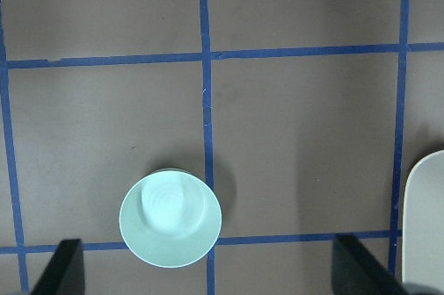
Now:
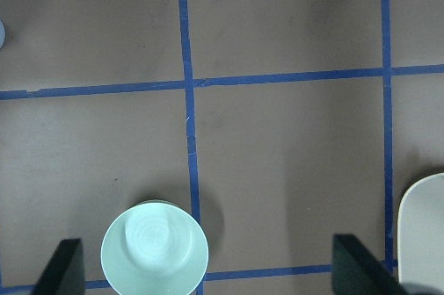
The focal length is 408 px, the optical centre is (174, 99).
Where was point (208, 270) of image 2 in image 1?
[221, 235]
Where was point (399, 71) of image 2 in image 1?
[415, 47]
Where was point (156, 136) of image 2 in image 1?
[172, 107]
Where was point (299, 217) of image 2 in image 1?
[309, 187]
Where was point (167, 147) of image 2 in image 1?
[183, 118]
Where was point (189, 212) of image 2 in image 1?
[203, 180]
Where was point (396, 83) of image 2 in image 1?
[411, 60]
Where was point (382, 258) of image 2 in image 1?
[387, 228]
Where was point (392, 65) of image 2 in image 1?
[408, 41]
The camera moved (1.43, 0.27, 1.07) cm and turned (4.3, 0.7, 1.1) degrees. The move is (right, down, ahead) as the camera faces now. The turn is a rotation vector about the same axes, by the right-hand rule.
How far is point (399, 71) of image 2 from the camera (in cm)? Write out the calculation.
In image 1: (415, 47)
Lens distortion: small
Corrected for the turn = (415, 47) rotated by (-4.3, -0.7, -1.1) degrees = (406, 74)
Shift in x = 406 − 399 = 7 px, too small to triangulate
Depth ≈ 48.8 cm
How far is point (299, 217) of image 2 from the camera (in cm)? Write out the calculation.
In image 1: (309, 187)
Lens distortion: small
Corrected for the turn = (309, 187) rotated by (-4.3, -0.7, -1.1) degrees = (308, 217)
Shift in x = 308 − 299 = 9 px, too small to triangulate
Depth ≈ 50.1 cm
